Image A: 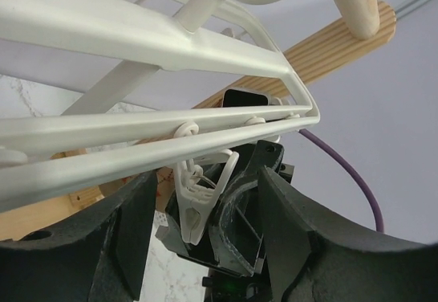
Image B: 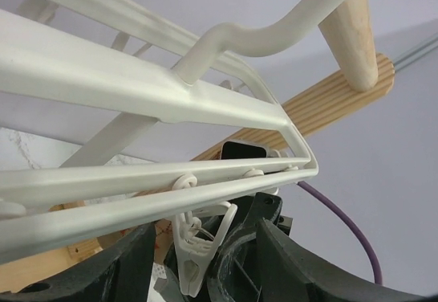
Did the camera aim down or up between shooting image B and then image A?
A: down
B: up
A: down
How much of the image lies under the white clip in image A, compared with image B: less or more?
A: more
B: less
A: more
